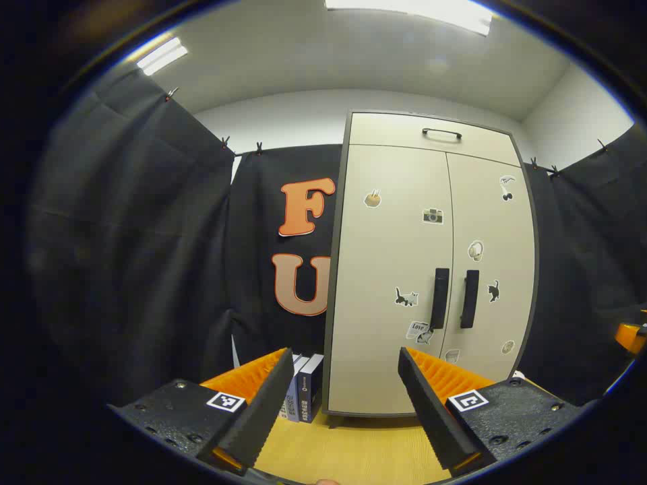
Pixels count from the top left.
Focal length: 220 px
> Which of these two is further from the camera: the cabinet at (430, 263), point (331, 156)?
Point (331, 156).
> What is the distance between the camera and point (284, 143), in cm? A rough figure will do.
148 cm.
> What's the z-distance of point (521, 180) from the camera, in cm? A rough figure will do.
38 cm.
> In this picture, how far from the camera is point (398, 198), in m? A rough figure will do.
0.47 m.
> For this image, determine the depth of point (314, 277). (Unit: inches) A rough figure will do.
43 in.
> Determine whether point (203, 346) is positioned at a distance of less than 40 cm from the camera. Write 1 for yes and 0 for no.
0
